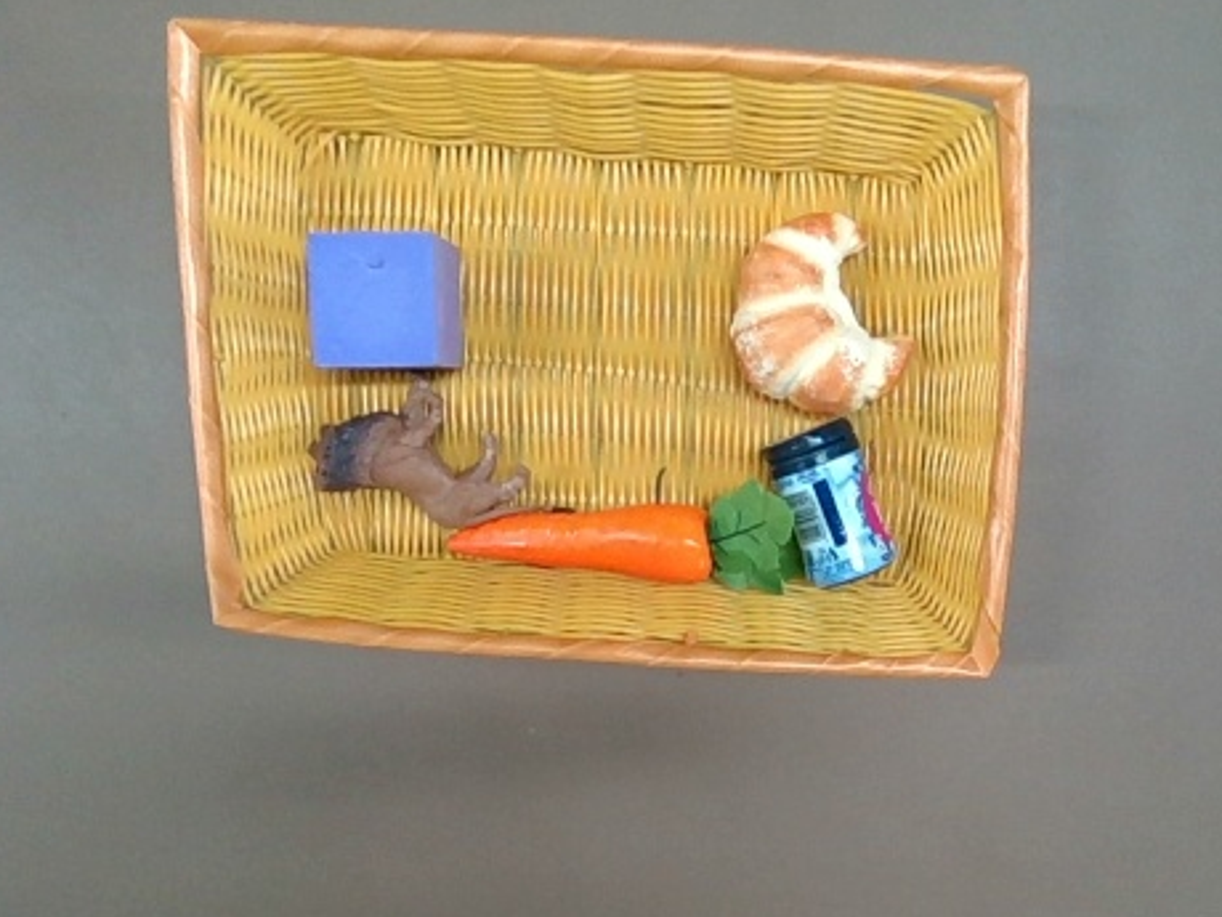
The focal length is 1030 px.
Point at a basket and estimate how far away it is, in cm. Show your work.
Pixel: (604, 176)
Opposite edges: (188, 331), (1021, 371)
Span in pixels = √((1021 − 188)² + (371 − 331)²) = 834 px
Real span ≈ 39.4 cm
Distance = focal length × real span / span in pixels = 1030 × 39.4 / 834 = 48.7 cm
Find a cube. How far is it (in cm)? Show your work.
Pixel: (378, 288)
Opposite edges: (385, 232), (385, 368)
Span in pixels = 368 − 232 = 136 px
Real span ≈ 6.3 cm
Distance = focal length × real span / span in pixels = 1030 × 6.3 / 136 = 47.7 cm
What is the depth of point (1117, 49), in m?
0.521
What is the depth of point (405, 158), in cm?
52.7
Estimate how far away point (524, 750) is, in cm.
58.5
